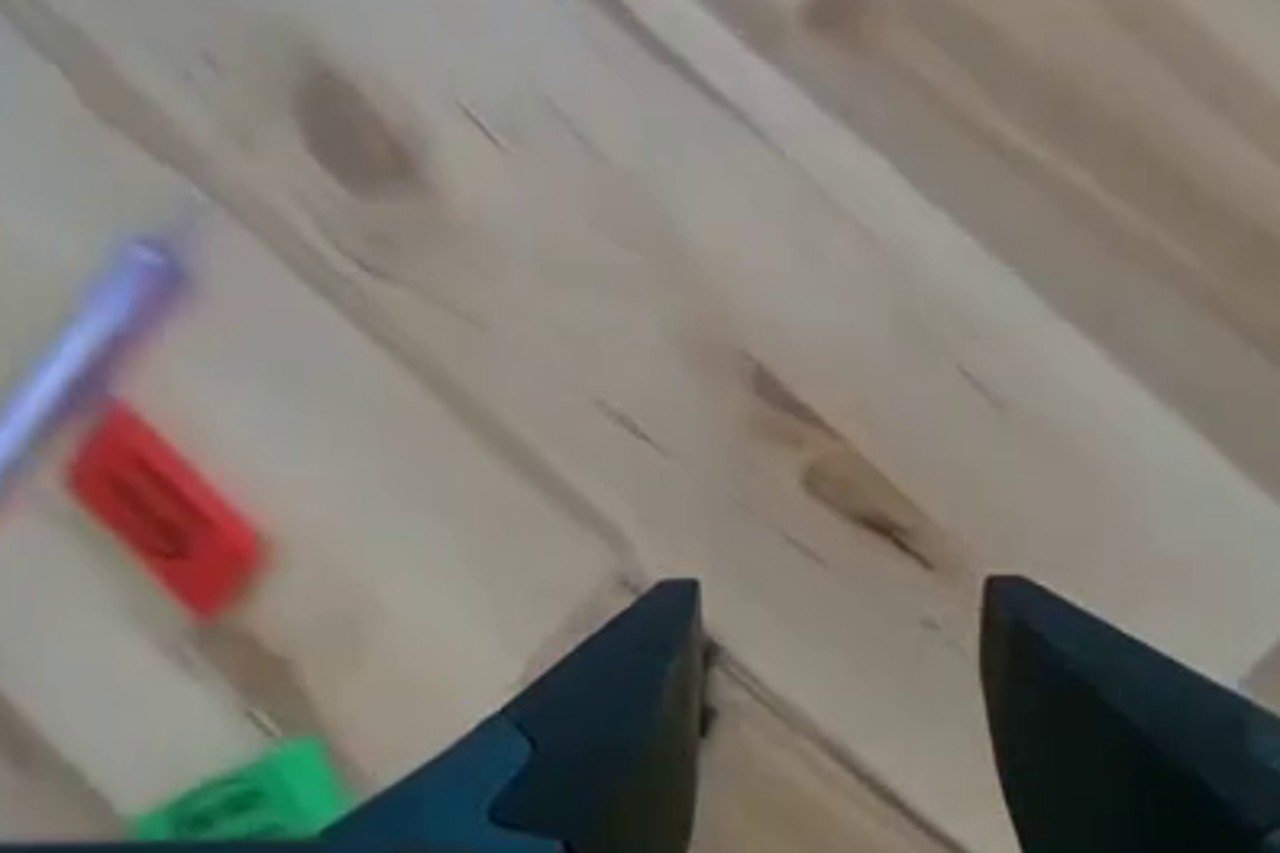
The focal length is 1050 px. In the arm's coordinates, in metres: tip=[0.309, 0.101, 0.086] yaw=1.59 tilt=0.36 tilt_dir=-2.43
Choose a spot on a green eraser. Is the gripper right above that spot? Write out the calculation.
Green eraser: at (276, 799)
Going straight down, the gripper lands at: (927, 500)
Offset right in the picture ≈ -0.137 m
Offset up in the picture ≈ -0.069 m
Picture right, in the arm's axes = (cos(yaw), sin(yaw)) = (cos(1.59), sin(1.59)) = (-0.019, 1.000)
Picture up, in the arm's axes = (-sin(yaw), cos(yaw)) = (-1.000, -0.019)
Move = offset right * picture right + offset up * picture up = -0.137 * (-0.019, 1.000) + (-0.069) * (-1.000, -0.019) = (0.072, -0.136) m
Goal = tip + move = (0.309, 0.101) + (0.072, -0.136) = (0.381, -0.035) m
Distance to move = sqrt(0.072^2 + (-0.136)^2) = 0.154 m
Lined up (within 0.02 m)? 0.154 >= 0.02, so no
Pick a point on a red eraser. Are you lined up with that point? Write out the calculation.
Red eraser: at (134, 476)
Going straight down, the gripper lands at: (927, 500)
Offset right in the picture ≈ -0.172 m
Offset up in the picture ≈ 0.000 m
Picture right, in the arm's axes = (cos(yaw), sin(yaw)) = (cos(1.59), sin(1.59)) = (-0.019, 1.000)
Picture up, in the arm's axes = (-sin(yaw), cos(yaw)) = (-1.000, -0.019)
Move = offset right * picture right + offset up * picture up = -0.172 * (-0.019, 1.000) + 0.000 * (-1.000, -0.019) = (0.003, -0.172) m
Goal = tip + move = (0.309, 0.101) + (0.003, -0.172) = (0.312, -0.071) m
Distance to move = sqrt(0.003^2 + (-0.172)^2) = 0.172 m
Lined up (within 0.02 m)? 0.172 >= 0.02, so no
